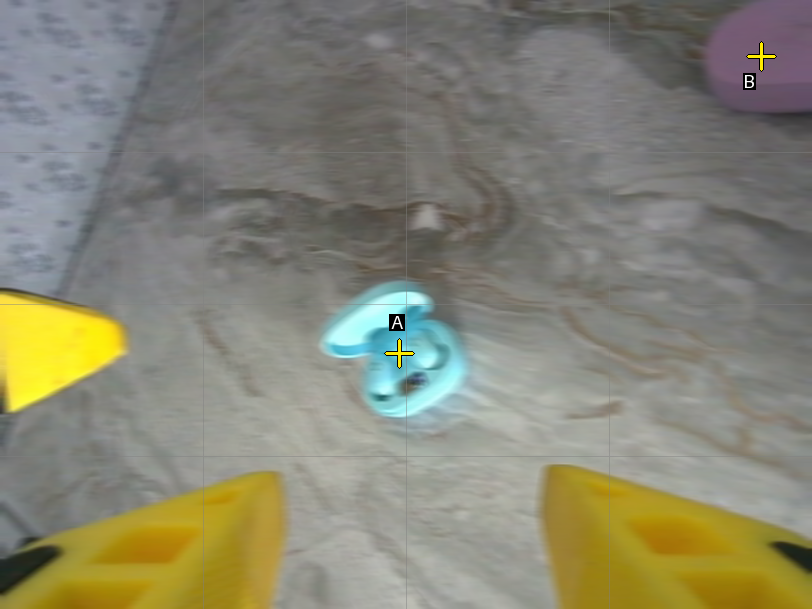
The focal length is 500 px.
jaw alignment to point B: 137 mm right; 78 mm up.
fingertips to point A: 165 mm.
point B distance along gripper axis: 144 mm.
